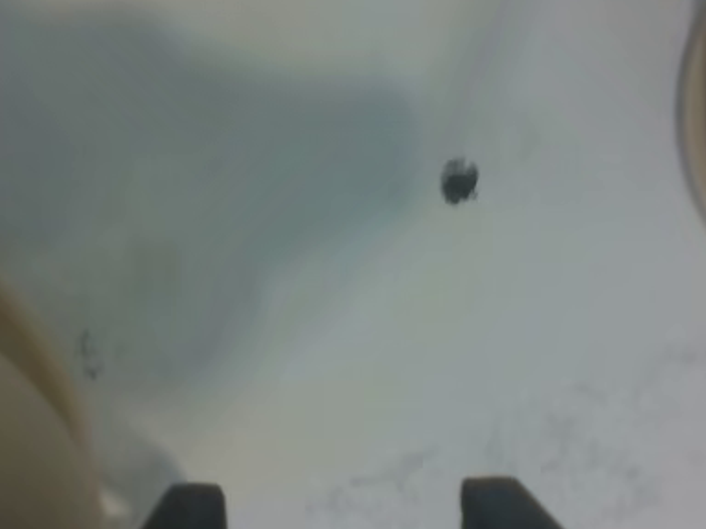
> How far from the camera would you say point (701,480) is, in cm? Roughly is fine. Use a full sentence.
From where the picture was taken, point (701,480) is about 23 cm away.
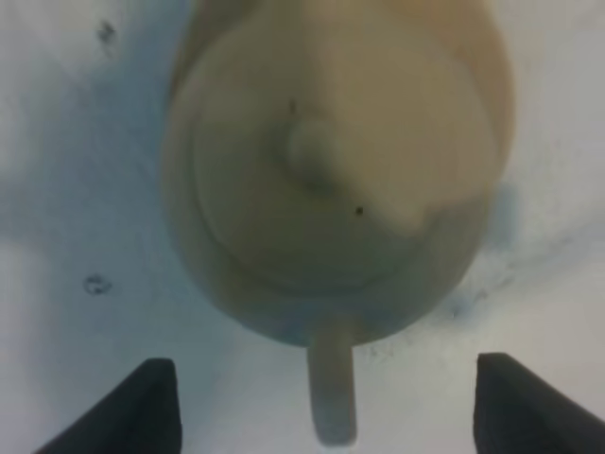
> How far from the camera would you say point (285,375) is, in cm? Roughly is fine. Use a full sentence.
From where the picture was taken, point (285,375) is about 19 cm away.
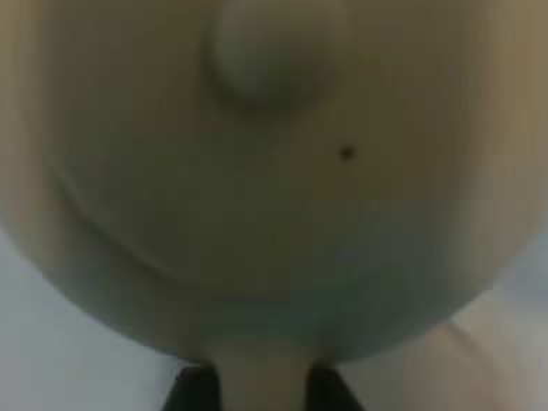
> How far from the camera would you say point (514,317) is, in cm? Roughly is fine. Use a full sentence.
From where the picture was taken, point (514,317) is about 23 cm away.
